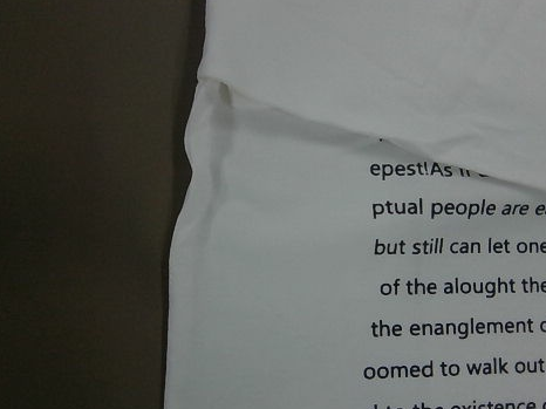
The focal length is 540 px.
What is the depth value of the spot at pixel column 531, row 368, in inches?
12.1 inches
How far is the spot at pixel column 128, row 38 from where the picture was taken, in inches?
11.4 inches
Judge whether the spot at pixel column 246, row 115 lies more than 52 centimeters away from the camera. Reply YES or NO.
NO
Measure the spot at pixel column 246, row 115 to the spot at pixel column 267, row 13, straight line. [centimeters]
5.9 centimeters
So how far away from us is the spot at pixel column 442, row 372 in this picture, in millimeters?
298 millimeters
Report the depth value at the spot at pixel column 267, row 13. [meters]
0.302 meters
